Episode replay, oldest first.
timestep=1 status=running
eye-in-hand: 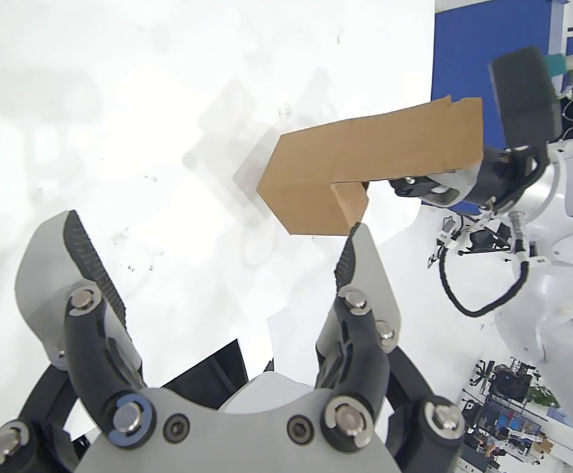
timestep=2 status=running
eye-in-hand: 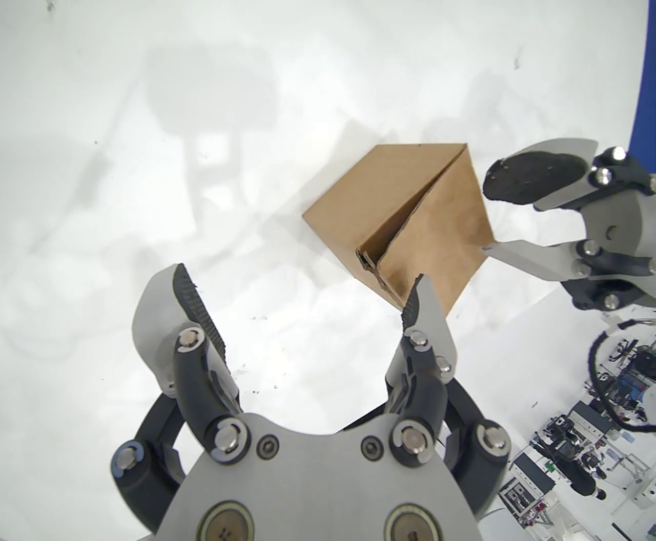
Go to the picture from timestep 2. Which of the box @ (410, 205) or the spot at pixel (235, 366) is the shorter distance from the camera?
The box @ (410, 205)

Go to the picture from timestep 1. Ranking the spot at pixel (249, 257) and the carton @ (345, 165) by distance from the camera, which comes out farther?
The spot at pixel (249, 257)

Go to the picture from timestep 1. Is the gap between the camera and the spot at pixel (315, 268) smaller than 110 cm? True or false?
True

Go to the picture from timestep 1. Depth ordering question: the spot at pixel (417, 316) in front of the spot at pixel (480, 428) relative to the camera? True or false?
True

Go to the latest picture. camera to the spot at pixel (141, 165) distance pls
Approximately 13.8 cm

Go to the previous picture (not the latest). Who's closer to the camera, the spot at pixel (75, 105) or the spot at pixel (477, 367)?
The spot at pixel (75, 105)

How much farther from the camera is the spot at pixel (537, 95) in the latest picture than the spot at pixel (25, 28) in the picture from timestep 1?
5.2 cm

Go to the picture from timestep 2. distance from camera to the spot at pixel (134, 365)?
Approximately 18.9 cm

